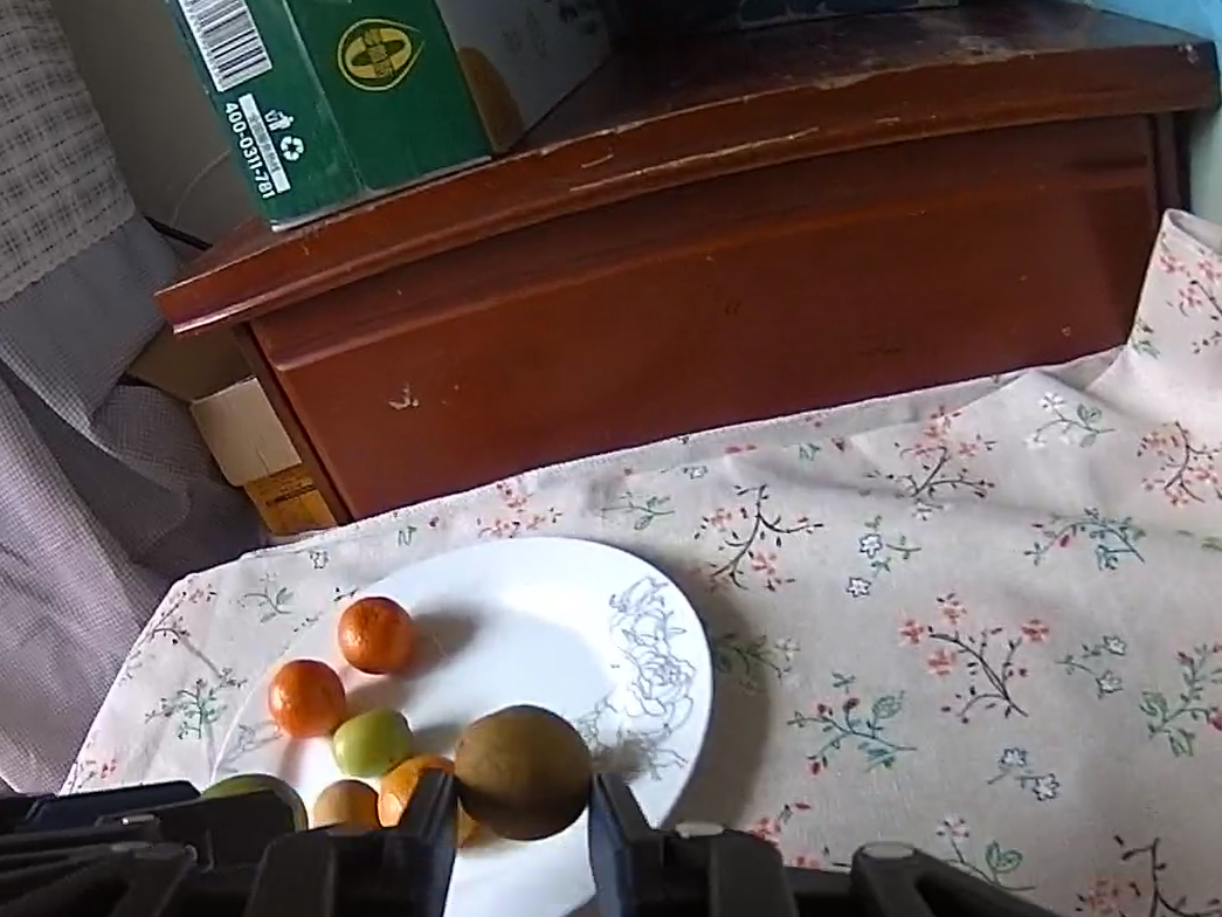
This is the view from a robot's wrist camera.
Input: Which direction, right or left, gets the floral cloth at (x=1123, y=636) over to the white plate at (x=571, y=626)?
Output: Left.
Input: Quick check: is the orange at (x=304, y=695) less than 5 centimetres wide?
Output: Yes.
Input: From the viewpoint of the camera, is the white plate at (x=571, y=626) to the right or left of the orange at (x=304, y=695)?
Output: Right.
